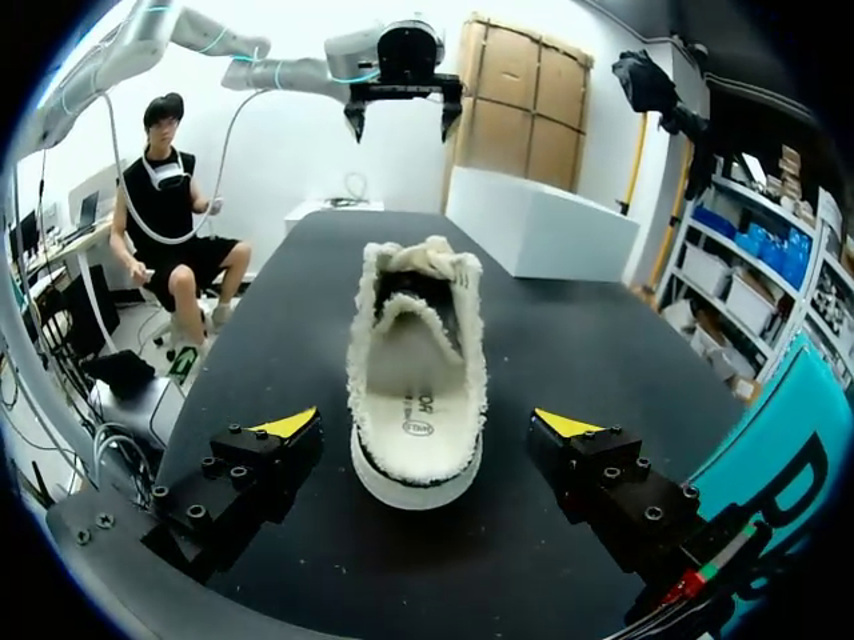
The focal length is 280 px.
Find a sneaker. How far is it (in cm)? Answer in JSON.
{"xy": [416, 366], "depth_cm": 18.1}
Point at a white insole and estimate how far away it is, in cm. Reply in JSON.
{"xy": [416, 400], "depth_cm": 16.9}
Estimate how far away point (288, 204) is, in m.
1.352
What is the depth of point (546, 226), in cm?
39.0
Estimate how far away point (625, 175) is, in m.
1.098
